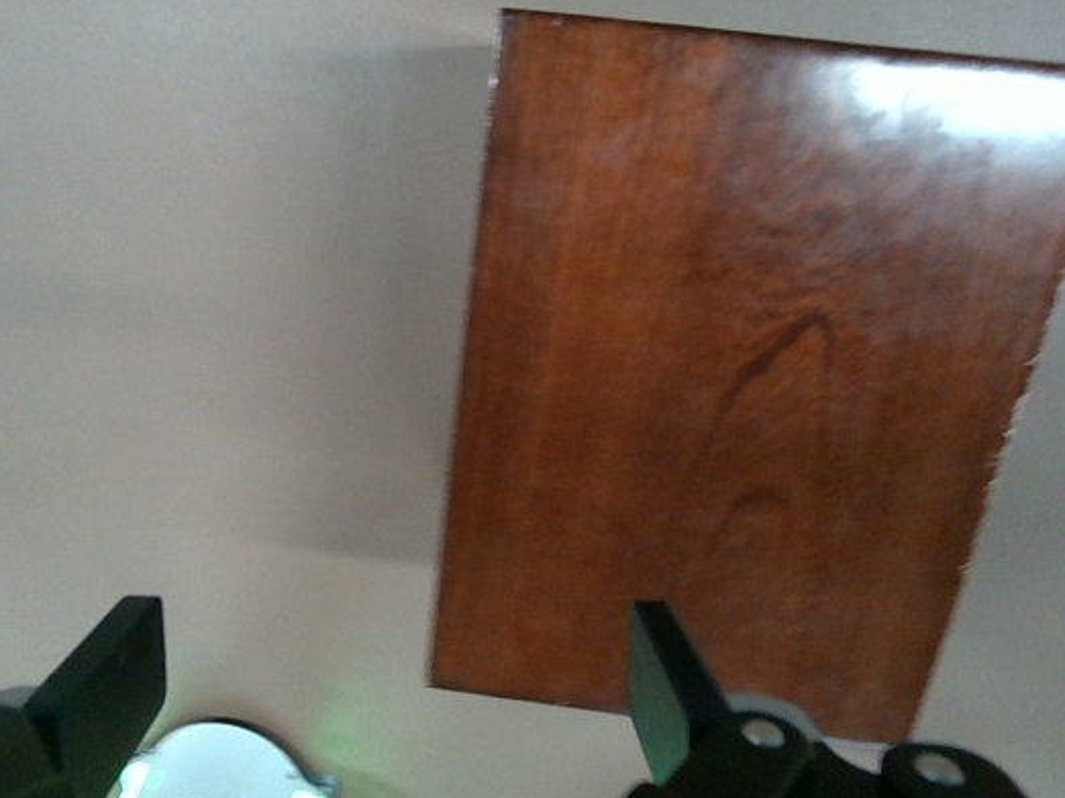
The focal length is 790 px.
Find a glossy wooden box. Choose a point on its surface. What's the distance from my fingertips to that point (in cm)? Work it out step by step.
Where the fingertips would meet: at (395, 640), depth ≈ 16.4 cm
Glossy wooden box: at (747, 376), depth ≈ 36.5 cm
Forward = object depth - fingertip depth = 36.5 - 16.4 = 20.1 cm
Right of the fingertips ≈ 15.0 cm
Down from the fingertips ≈ -4.6 cm
Distance = √(forward² + right² + down²) = √(20.1² + 15.0² + (-4.6)²) = 25.5 cm
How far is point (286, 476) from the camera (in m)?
0.638
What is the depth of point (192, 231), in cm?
59.0
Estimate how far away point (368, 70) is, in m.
0.547
